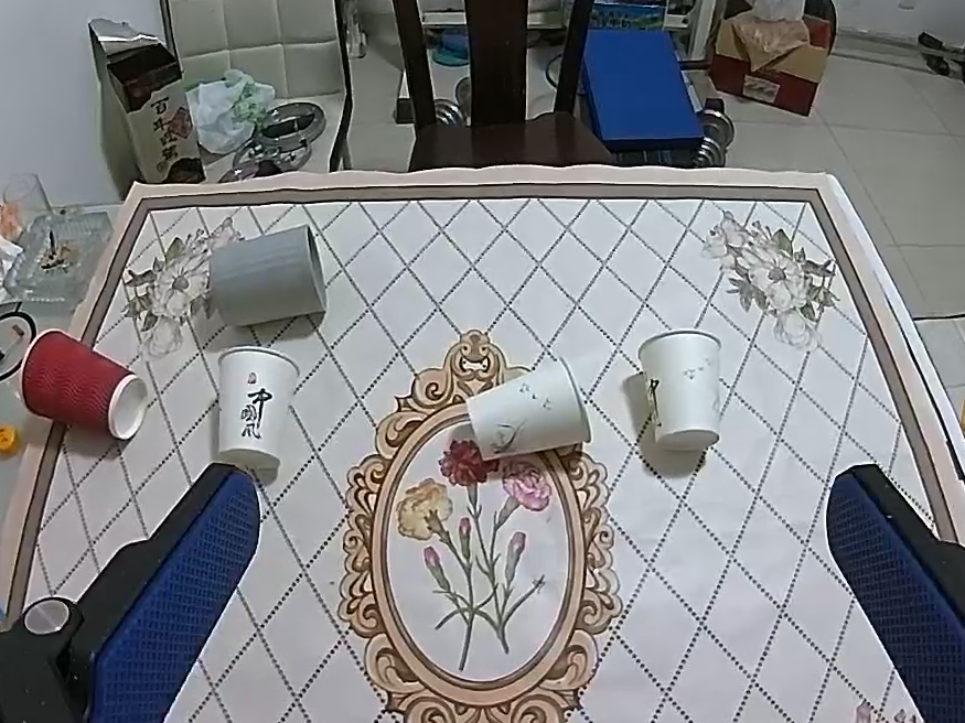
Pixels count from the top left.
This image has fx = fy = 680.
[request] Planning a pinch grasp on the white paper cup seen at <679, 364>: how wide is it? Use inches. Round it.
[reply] 2 inches
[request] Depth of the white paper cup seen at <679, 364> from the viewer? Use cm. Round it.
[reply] Close to 56 centimetres.
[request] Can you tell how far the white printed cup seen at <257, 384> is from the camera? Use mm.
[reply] It's 524 millimetres away.
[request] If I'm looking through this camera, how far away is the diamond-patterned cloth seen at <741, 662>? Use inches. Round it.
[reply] Somewhere near 17 inches.
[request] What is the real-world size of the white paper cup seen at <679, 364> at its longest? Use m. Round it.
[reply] I'd put the white paper cup seen at <679, 364> at 0.10 metres.
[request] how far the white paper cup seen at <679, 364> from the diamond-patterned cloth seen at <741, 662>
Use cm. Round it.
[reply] Around 25 centimetres.
